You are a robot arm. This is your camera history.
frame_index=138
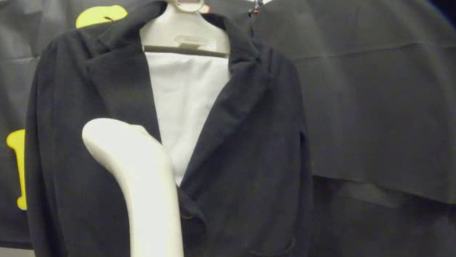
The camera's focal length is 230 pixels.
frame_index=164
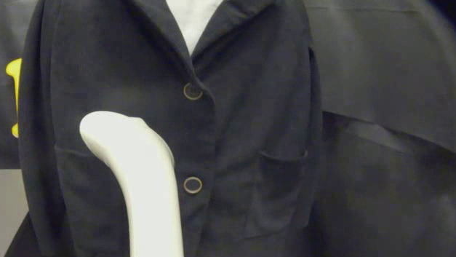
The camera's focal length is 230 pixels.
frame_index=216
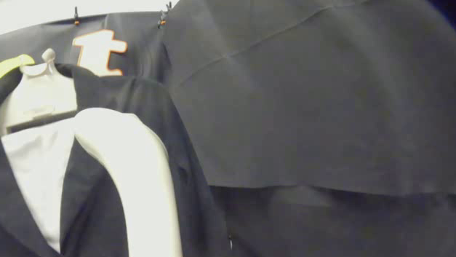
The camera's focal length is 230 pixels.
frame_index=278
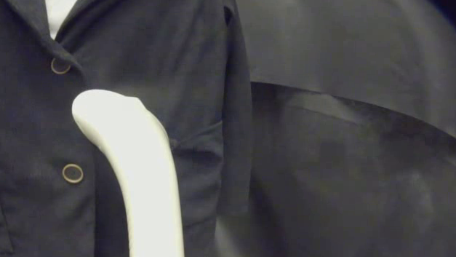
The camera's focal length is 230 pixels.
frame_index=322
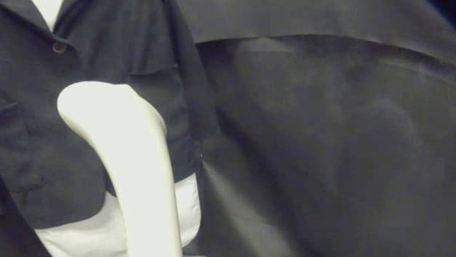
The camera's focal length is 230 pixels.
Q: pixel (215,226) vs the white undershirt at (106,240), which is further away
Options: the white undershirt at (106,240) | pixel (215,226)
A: pixel (215,226)
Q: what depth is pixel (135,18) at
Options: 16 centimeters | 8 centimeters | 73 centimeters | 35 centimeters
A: 35 centimeters
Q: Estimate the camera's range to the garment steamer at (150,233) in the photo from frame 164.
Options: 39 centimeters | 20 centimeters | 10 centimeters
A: 10 centimeters
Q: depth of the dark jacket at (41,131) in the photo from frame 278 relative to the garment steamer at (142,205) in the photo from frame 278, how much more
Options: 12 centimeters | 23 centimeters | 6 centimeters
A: 6 centimeters
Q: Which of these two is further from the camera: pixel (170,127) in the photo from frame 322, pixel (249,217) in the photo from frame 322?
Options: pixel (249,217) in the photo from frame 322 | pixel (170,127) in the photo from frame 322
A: pixel (249,217) in the photo from frame 322
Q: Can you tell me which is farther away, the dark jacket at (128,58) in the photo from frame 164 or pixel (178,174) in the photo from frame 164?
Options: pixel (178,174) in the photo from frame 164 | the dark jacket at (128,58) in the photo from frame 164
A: pixel (178,174) in the photo from frame 164
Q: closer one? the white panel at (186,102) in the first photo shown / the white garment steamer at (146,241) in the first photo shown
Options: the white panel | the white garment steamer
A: the white garment steamer
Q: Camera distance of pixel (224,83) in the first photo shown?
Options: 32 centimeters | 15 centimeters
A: 32 centimeters
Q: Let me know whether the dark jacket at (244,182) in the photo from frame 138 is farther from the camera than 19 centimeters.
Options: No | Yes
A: Yes
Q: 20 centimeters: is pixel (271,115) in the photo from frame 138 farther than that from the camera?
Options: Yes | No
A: Yes
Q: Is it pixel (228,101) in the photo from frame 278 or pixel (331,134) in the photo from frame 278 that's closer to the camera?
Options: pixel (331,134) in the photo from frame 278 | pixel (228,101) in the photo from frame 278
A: pixel (228,101) in the photo from frame 278
